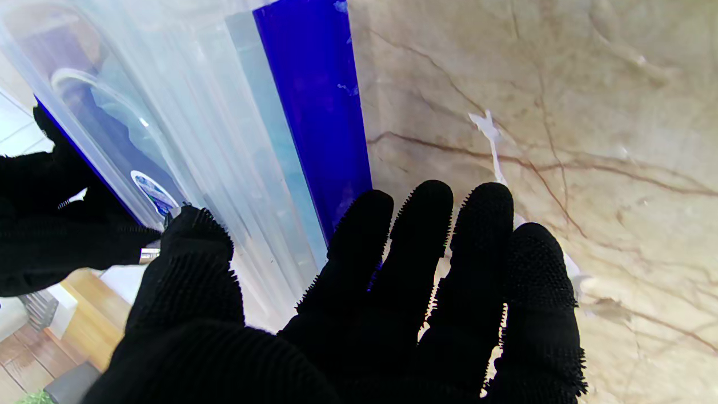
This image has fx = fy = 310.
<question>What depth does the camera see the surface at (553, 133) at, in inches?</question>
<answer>4</answer>
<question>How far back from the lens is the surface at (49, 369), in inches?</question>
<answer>15</answer>
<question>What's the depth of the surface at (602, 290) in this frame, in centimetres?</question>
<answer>13</answer>
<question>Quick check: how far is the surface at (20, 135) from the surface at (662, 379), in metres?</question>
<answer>0.90</answer>
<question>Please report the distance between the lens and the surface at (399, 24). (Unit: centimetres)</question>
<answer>11</answer>
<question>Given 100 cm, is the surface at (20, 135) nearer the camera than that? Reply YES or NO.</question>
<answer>YES</answer>
